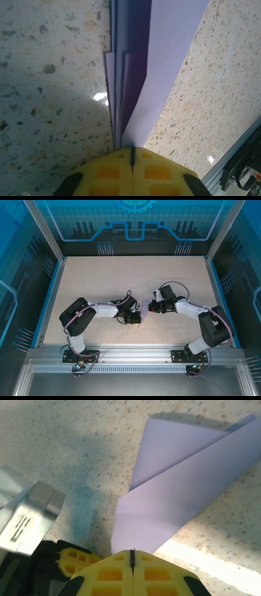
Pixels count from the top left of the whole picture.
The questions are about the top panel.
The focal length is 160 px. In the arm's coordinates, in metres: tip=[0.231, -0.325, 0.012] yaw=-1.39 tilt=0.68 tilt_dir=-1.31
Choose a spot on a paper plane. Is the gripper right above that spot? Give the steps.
Paper plane: pixel (161, 61)
Going straight down, the gripper lands at: (129, 153)
Error right in the picture ≈ 0.016 m
Error up in the picture ≈ 0.054 m
Picture right, in the arm's axes = (cos(yaw), sin(yaw)) = (cos(-1.39), sin(-1.39)) = (0.180, -0.984)
Picture up, in the arm's axes = (-sin(yaw), cos(yaw)) = (0.984, 0.180)
Move = error right × picture right + error up × picture up = 0.016 × (0.180, -0.984) + 0.054 × (0.984, 0.180) = (0.056, -0.006) m
Goal = tip + move = (0.231, -0.325) + (0.056, -0.006) = (0.287, -0.331) m
Length of the move = √(0.056² + (-0.006)²) = 0.056 m
Lined up (within 0.02 m)? 0.056 ≥ 0.02, so no
